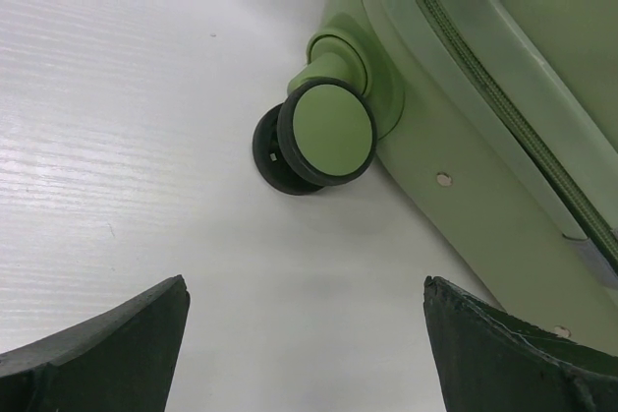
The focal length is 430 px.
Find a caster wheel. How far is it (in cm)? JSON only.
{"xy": [317, 156], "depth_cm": 20.7}
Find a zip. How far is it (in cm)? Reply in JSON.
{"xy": [587, 215], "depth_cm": 17.8}
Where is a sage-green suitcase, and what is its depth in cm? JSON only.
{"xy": [534, 108], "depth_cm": 16.1}
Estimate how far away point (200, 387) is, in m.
0.21
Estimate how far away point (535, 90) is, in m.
0.16
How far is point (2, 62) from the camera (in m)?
0.20
